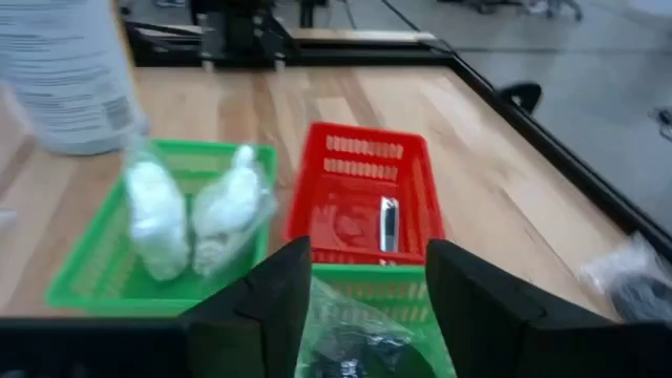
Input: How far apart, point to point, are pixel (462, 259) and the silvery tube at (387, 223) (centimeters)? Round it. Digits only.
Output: 23
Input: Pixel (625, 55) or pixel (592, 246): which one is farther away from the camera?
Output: pixel (625, 55)
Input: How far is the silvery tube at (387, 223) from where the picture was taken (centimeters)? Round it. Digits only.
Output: 31
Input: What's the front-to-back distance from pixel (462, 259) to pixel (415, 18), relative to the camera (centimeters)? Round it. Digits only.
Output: 378
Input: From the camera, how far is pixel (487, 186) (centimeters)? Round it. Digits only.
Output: 38
